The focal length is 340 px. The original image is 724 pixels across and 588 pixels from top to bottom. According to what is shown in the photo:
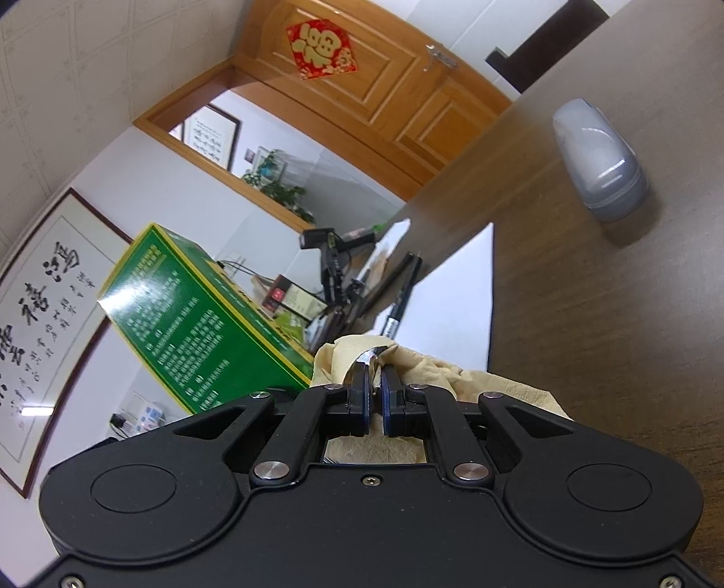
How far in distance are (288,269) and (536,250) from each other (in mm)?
1320

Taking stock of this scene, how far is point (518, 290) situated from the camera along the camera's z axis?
0.718 ft

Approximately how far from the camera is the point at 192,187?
1351mm

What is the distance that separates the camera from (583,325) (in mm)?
151

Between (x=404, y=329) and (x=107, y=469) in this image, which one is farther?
(x=404, y=329)

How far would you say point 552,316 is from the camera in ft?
0.58

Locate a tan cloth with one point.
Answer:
[453, 385]

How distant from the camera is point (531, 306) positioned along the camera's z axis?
19.9 centimetres

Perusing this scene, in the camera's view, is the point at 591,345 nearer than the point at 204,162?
Yes

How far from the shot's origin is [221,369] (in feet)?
0.43

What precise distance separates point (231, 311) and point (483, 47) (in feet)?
5.91

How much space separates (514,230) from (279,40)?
2.00 m

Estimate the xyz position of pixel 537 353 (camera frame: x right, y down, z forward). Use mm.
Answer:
(93, 35, 173)

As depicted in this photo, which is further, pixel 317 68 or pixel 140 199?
pixel 317 68

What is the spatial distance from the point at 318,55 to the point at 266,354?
196.8 cm

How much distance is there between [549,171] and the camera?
258 mm

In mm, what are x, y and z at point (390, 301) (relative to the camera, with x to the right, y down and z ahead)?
(24, 11, 447)

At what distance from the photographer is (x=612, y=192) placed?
139mm
